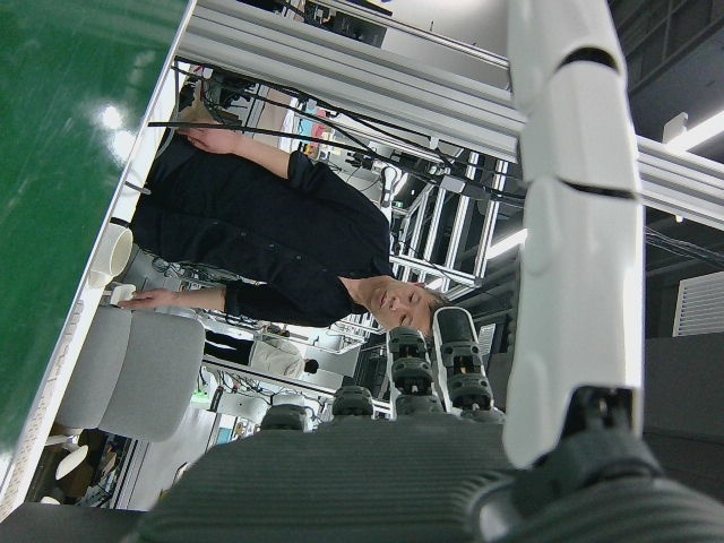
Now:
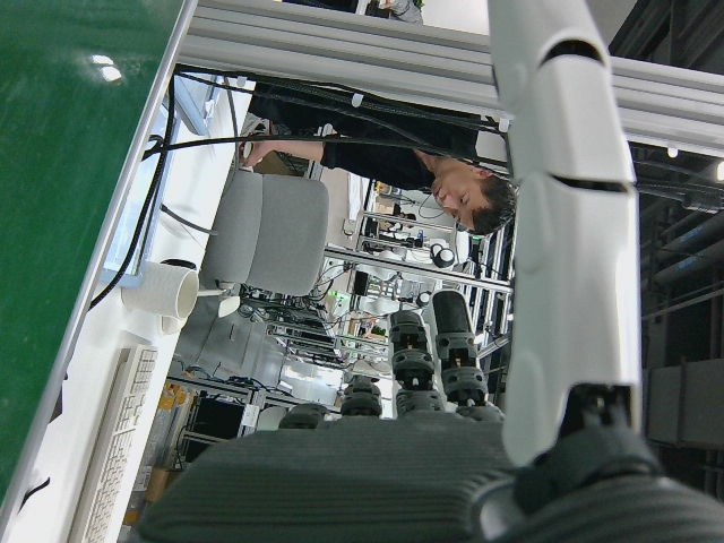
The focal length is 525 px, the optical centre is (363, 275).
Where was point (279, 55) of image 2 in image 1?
[256, 59]
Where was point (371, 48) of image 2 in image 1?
[339, 65]
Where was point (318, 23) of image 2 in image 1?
[293, 34]
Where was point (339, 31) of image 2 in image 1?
[312, 45]
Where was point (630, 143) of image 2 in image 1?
hidden
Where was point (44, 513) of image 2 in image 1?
out of view
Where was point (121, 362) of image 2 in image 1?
hidden
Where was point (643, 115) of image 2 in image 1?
hidden
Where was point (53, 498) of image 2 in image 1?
out of view
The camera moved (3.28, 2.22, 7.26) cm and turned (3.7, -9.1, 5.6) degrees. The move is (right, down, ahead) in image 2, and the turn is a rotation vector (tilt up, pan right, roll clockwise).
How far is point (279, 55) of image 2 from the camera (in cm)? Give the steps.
Match in image 1: (256, 59)
Lens distortion: small
With the camera's turn undone = (256, 59) rotated by (-3.7, 9.1, -5.6) degrees = (324, 109)
Shift in y = 109 - 55 = 54 px
Pixels from centre = 109 - 275 = -166 px
Depth = (focal length * move down - pixels from centre * move ahead) / shift = (525 * 2.22 - (-166) * 7.26) / 54 = (1165.5 - (-1205.16)) / 54 = 2370.66 / 54 = 43.9 cm
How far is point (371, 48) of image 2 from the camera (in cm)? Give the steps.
Match in image 1: (339, 65)
Lens distortion: small
With the camera's turn undone = (339, 65) rotated by (-3.7, 9.1, -5.6) degrees = (404, 102)
Shift in y = 102 - 48 = 54 px
Pixels from centre = 102 - 275 = -173 px
Depth = (focal length * move down - pixels from centre * move ahead) / shift = (525 * 2.22 - (-173) * 7.26) / 54 = (1165.5 - (-1255.98)) / 54 = 2421.48 / 54 = 44.8 cm
